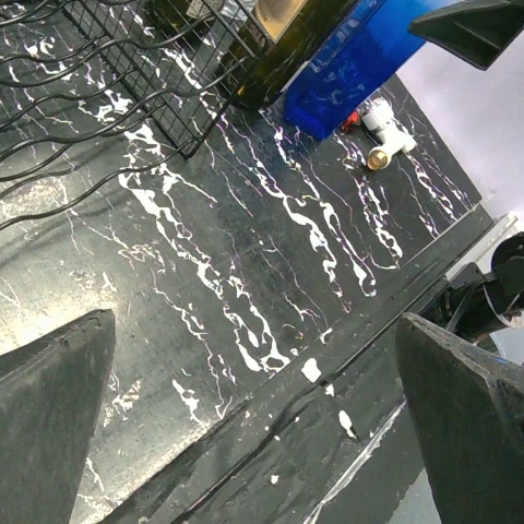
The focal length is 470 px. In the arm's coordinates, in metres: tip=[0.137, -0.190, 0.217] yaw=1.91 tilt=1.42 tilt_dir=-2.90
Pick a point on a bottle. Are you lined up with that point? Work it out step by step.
Bottle: at (287, 30)
Going straight down, the gripper lands at: (85, 427)
Offset right in the image ≈ 0.092 m
Offset up in the image ≈ 0.340 m
Image right, in the arm's axes = (cos(yaw), sin(yaw)) = (cos(1.91), sin(1.91)) = (-0.333, 0.943)
Image up, in the arm's axes = (-sin(yaw), cos(yaw)) = (-0.943, -0.333)
Move = offset right × image right + offset up × image up = 0.092 × (-0.333, 0.943) + 0.340 × (-0.943, -0.333) = (-0.351, -0.026) m
Goal = tip + move = (0.137, -0.190) + (-0.351, -0.026) = (-0.214, -0.216) m
Distance to move = √((-0.351)² + (-0.026)²) = 0.352 m
Lined up (within 0.02 m)? 0.352 ≥ 0.02, so no
